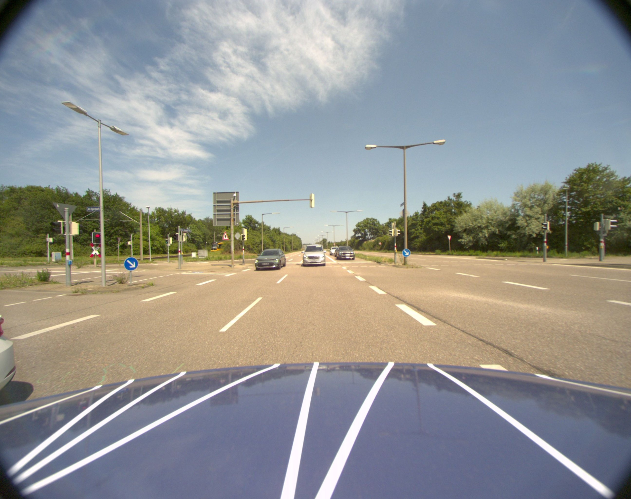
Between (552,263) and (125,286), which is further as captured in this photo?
(552,263)

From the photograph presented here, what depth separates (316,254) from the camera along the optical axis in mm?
18503

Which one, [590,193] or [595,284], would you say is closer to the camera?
[595,284]

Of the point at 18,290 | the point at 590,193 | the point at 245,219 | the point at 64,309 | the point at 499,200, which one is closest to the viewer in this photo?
the point at 64,309

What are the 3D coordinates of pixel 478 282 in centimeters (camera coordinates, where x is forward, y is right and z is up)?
(895, 654, -124)

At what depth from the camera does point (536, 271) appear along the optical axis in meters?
11.8

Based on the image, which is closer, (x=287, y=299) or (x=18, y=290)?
(x=287, y=299)

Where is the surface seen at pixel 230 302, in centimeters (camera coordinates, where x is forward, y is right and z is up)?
(709, -275, -162)

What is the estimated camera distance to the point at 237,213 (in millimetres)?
19492

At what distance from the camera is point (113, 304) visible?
7274mm

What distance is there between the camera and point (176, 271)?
57.5 feet

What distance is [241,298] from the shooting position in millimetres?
7644

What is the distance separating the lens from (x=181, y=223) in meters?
65.9

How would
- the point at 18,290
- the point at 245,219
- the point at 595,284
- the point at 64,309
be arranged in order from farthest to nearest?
the point at 245,219, the point at 18,290, the point at 595,284, the point at 64,309

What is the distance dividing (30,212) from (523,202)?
7381 centimetres

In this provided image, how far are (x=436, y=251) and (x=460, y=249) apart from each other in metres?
4.86

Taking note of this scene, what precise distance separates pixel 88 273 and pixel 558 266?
31.7m

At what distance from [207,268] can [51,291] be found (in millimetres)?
9588

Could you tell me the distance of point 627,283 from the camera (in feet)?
26.3

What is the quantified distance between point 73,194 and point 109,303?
64.8 m

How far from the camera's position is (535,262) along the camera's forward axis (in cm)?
1641

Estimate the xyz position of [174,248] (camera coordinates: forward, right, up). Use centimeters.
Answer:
(5573, -3583, 89)

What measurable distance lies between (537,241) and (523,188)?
6.74 m
